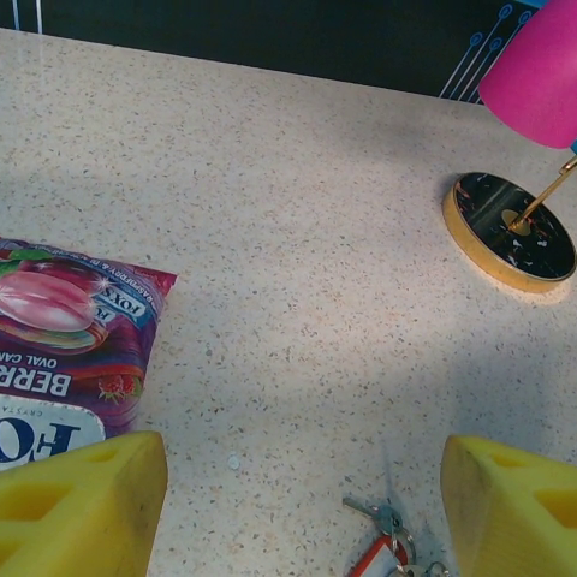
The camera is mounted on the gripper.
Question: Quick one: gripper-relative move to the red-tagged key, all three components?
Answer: 4.8 centimetres to the right; 18.5 centimetres down; 10.8 centimetres forward

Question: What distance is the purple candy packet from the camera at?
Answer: 23.5 centimetres

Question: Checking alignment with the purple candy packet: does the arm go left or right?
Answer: Left

